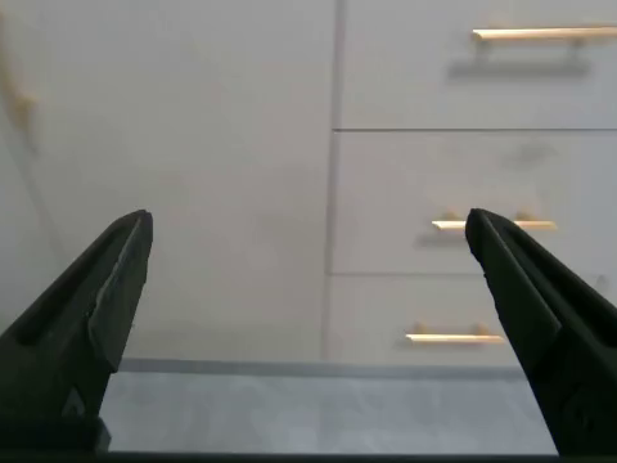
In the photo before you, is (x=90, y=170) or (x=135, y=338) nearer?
(x=90, y=170)

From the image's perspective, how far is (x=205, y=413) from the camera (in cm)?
76.3

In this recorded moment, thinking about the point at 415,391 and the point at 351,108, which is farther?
the point at 415,391

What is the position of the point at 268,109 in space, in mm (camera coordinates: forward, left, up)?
(498, 49, 145)

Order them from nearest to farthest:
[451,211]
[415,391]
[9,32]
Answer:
[9,32] → [451,211] → [415,391]

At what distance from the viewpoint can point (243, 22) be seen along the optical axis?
432mm

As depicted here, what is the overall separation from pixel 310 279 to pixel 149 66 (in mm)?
396

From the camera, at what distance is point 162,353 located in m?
0.810

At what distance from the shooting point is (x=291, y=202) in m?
0.589

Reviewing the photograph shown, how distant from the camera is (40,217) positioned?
0.579 meters

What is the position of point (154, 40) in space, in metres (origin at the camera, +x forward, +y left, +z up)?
(0.438, 0.165, 0.205)

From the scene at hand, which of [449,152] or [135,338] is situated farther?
[135,338]

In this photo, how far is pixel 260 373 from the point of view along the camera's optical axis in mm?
833

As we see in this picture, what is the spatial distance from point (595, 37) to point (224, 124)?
16.74 inches

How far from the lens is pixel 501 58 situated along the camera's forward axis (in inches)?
18.95

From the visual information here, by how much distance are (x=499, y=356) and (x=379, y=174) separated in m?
0.499

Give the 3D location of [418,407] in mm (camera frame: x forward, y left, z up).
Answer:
(814, -207, -333)

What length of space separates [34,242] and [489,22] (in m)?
0.666

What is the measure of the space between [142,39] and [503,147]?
0.453 m

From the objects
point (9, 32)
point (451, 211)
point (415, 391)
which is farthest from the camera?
point (415, 391)

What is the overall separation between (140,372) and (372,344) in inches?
18.12

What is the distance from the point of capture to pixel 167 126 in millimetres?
506

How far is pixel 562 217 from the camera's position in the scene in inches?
25.32
